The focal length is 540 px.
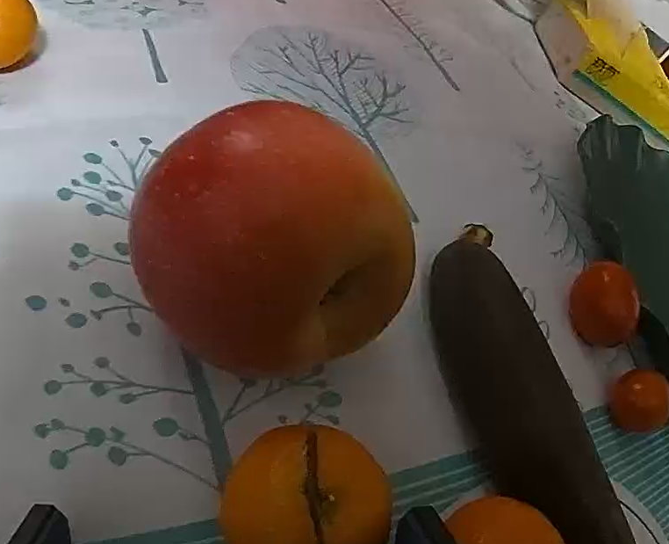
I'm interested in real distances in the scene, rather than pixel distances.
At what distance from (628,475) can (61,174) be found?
248 mm

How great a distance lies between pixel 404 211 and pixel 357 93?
135 mm

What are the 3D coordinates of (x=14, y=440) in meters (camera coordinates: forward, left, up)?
(0.110, 0.077, -0.039)

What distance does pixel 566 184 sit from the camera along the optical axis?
295 mm

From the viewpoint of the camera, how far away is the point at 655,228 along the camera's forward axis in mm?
319

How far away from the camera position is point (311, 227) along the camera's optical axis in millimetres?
108

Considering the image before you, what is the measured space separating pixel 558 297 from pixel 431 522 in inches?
6.17

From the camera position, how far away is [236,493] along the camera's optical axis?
4.18 inches

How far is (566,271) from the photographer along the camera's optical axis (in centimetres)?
24.6

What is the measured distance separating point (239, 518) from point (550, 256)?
0.198 m

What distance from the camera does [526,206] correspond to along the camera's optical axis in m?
0.258

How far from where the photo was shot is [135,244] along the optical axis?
4.51 inches

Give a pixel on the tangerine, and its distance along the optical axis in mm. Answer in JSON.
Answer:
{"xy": [305, 507], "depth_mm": 101}

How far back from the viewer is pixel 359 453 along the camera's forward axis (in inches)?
4.54

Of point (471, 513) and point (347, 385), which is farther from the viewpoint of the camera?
point (347, 385)

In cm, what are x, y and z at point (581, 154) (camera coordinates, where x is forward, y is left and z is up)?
(27.4, -13.8, 6.9)

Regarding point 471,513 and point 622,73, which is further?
point 622,73
